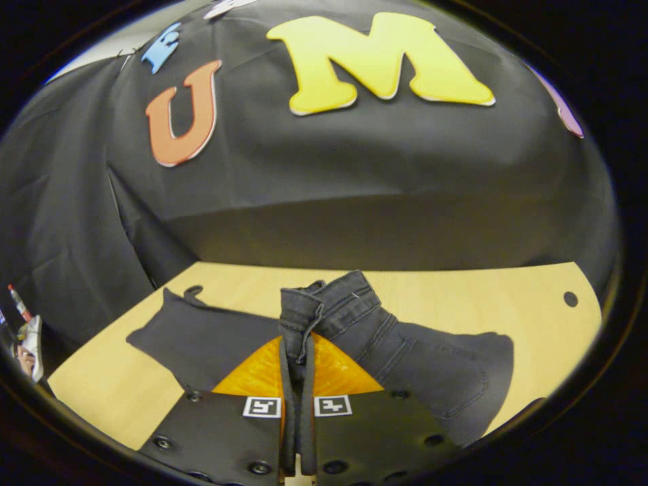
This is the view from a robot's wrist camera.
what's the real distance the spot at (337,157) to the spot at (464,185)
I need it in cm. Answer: About 35.1cm.
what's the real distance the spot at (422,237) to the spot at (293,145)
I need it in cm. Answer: About 45.5cm.
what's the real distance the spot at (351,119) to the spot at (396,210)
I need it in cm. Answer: About 29.5cm.
